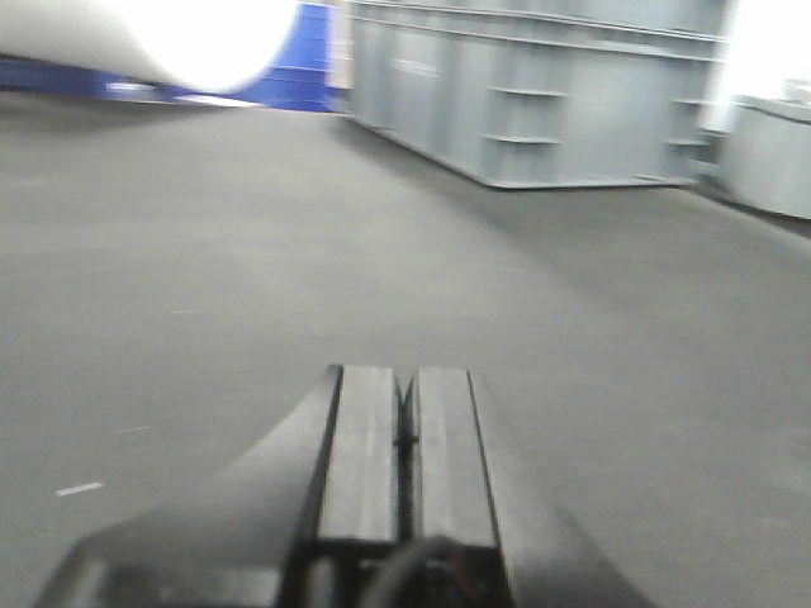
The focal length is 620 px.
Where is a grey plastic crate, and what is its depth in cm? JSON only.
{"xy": [522, 101], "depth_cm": 80.7}
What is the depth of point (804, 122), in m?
0.78
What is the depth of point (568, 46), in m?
0.80
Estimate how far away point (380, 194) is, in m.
0.77
